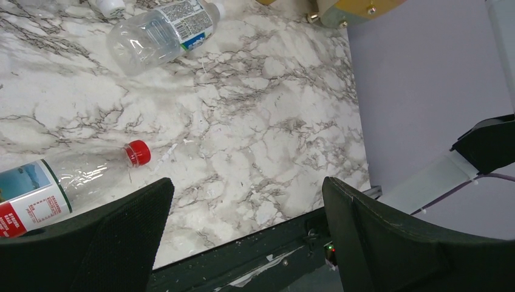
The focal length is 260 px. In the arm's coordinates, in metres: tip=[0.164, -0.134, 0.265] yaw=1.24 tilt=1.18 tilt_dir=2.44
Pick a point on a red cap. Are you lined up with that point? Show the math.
Red cap: at (136, 149)
Going straight down, the gripper lands at: (119, 188)
Error right in the picture ~ 0.005 m
Error up in the picture ~ 0.047 m
Picture right, in the arm's axes = (cos(yaw), sin(yaw)) = (cos(1.24), sin(1.24)) = (0.325, 0.946)
Picture up, in the arm's axes = (-sin(yaw), cos(yaw)) = (-0.946, 0.325)
Move = error right * picture right + error up * picture up = 0.005 * (0.325, 0.946) + 0.047 * (-0.946, 0.325) = (-0.043, 0.020) m
Target = tip + move = (0.164, -0.134) + (-0.043, 0.020) = (0.121, -0.114) m
Distance to move = sqrt((-0.043)**2 + 0.020**2) = 0.047 m
Lined up (within 0.02 m)? 0.047 >= 0.02, so no
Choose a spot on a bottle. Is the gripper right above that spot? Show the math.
Bottle: at (48, 187)
Going straight down, the gripper lands at: (119, 188)
Error right in the picture ~ -0.077 m
Error up in the picture ~ 0.000 m
Picture right, in the arm's axes = (cos(yaw), sin(yaw)) = (cos(1.24), sin(1.24)) = (0.325, 0.946)
Picture up, in the arm's axes = (-sin(yaw), cos(yaw)) = (-0.946, 0.325)
Move = error right * picture right + error up * picture up = -0.077 * (0.325, 0.946) + 0.000 * (-0.946, 0.325) = (-0.025, -0.073) m
Target = tip + move = (0.164, -0.134) + (-0.025, -0.073) = (0.139, -0.207) m
Distance to move = sqrt((-0.025)**2 + (-0.073)**2) = 0.077 m
Lined up (within 0.02 m)? 0.077 >= 0.02, so no
